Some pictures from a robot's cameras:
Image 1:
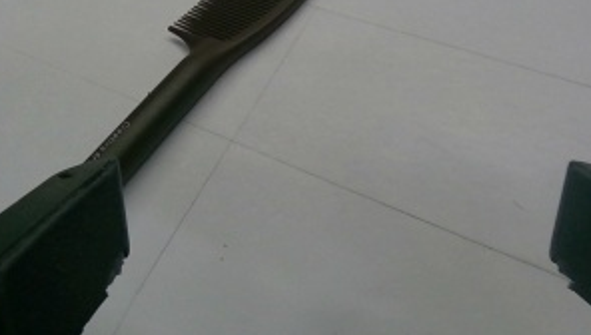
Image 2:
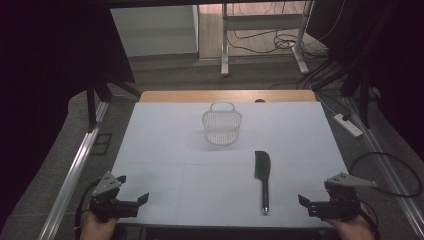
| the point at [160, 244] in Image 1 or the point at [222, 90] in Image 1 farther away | the point at [222, 90] in Image 1 |
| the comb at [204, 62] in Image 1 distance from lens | 21.6 cm |
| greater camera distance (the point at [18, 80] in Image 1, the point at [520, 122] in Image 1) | the point at [18, 80] in Image 1 |
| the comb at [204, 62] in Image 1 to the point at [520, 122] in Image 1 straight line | 15.2 cm |
